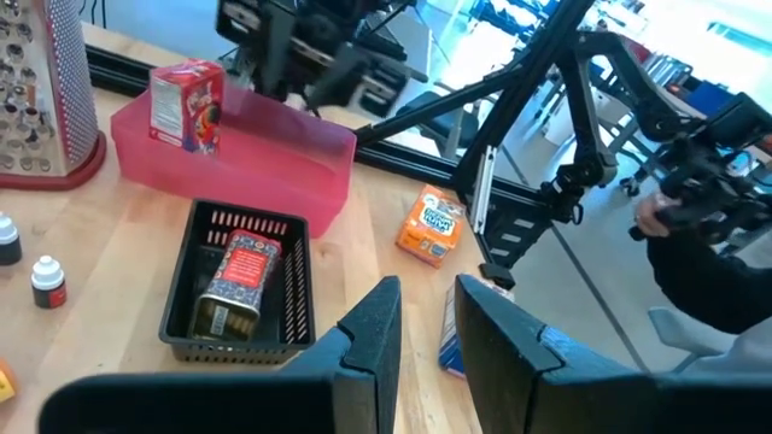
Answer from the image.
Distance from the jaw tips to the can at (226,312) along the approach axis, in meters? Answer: 0.160 m in the pointing direction.
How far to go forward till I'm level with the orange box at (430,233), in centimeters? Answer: Looks like 38.0 cm.
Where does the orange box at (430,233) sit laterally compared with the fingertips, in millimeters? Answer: About 42 mm right, I think.
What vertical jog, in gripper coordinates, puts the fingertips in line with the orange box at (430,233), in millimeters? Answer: The up/down move of the end effector in its own frame that lines it up with the orange box at (430,233) is 135 mm down.
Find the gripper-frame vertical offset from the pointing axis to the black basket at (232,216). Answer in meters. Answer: The up/down offset of the black basket at (232,216) from the tool axis, in the gripper's frame, is 0.069 m down.
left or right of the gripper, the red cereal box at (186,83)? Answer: Left!
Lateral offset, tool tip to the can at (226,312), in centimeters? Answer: Should be 13.6 cm left.
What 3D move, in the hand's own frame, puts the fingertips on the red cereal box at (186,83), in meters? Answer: Move the gripper 0.211 m left, 0.052 m up and 0.308 m forward.
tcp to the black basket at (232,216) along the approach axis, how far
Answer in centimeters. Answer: Still 25.9 cm.
